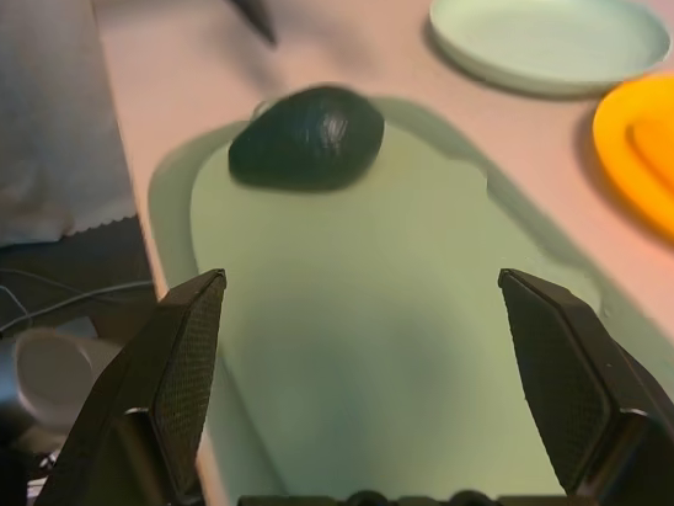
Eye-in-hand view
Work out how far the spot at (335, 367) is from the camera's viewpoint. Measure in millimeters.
209 millimetres
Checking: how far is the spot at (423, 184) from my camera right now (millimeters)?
283 millimetres
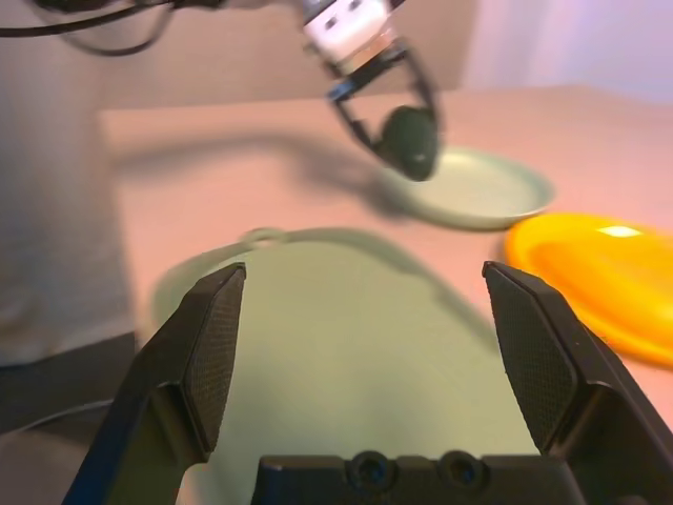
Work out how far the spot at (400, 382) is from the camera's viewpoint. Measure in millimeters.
233 millimetres
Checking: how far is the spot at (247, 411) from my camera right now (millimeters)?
210 millimetres
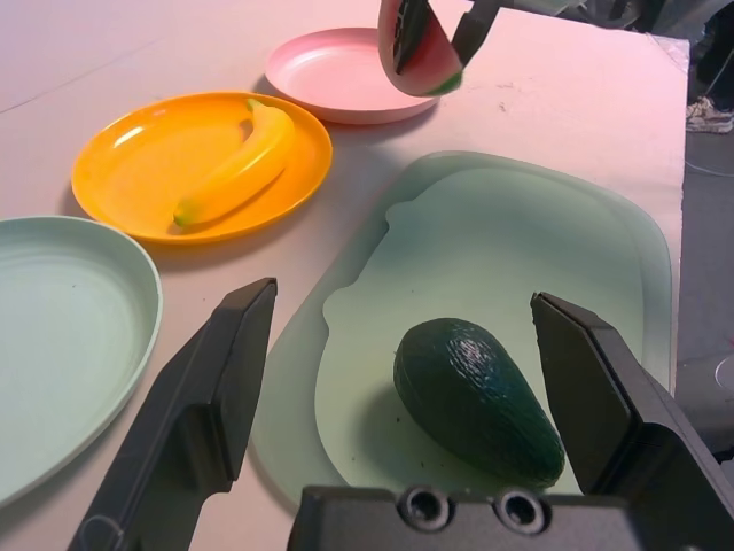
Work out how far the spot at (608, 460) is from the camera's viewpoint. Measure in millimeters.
84 millimetres
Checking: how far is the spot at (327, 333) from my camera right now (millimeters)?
258 millimetres
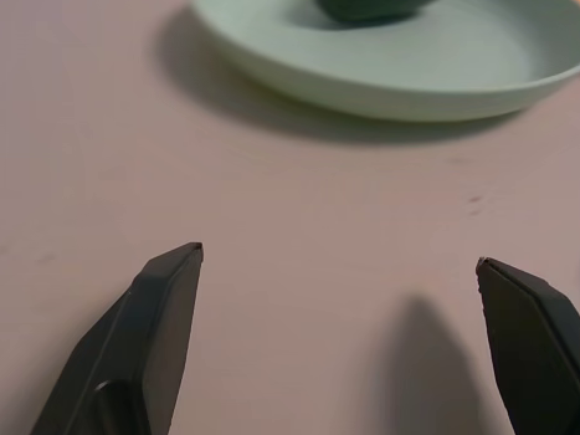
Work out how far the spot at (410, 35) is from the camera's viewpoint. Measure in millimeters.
270 millimetres
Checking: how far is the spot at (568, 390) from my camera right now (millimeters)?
80 millimetres
